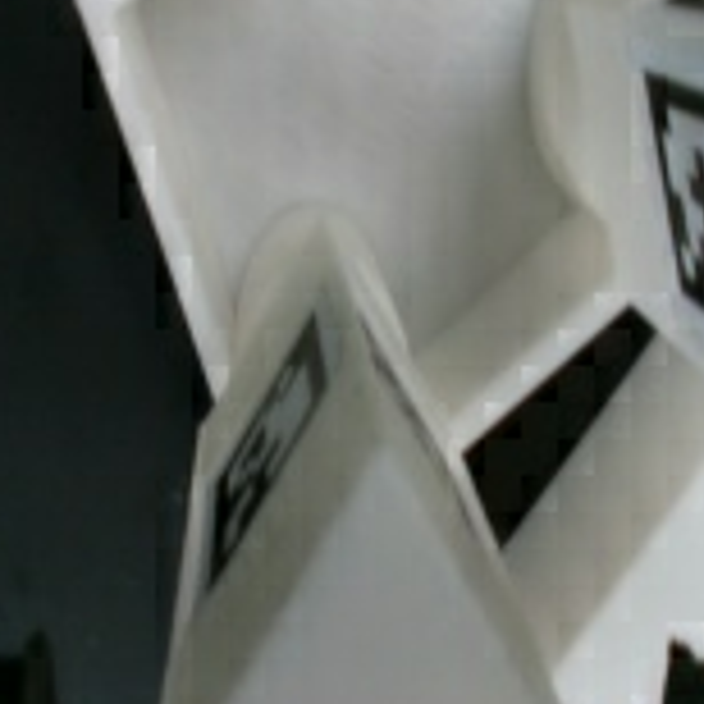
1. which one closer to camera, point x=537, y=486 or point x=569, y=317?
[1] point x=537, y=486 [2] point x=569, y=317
[2] point x=569, y=317
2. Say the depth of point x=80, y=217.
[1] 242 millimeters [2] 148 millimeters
[2] 148 millimeters
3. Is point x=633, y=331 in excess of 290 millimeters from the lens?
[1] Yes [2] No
[2] No
